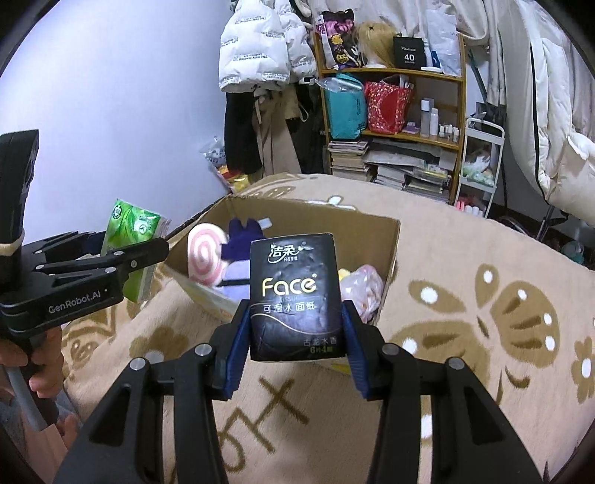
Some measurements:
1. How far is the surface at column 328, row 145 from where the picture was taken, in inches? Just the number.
43.5
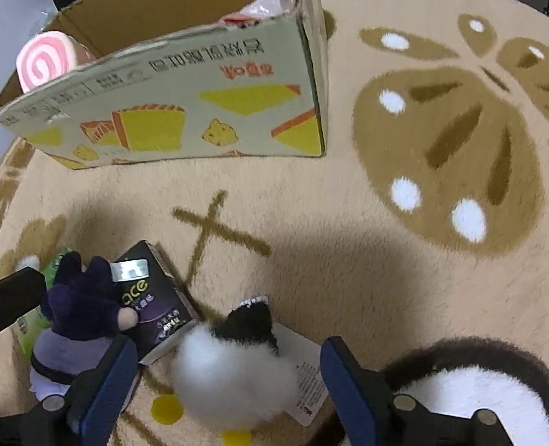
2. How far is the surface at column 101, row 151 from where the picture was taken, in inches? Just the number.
8.7
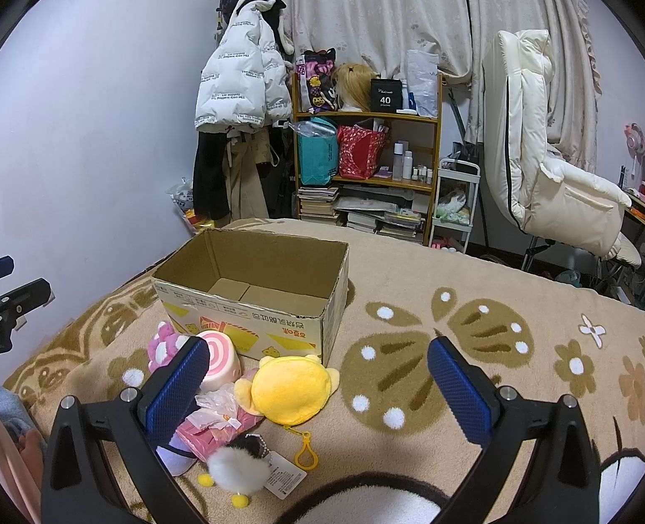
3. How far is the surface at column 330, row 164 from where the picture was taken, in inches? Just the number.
45.8
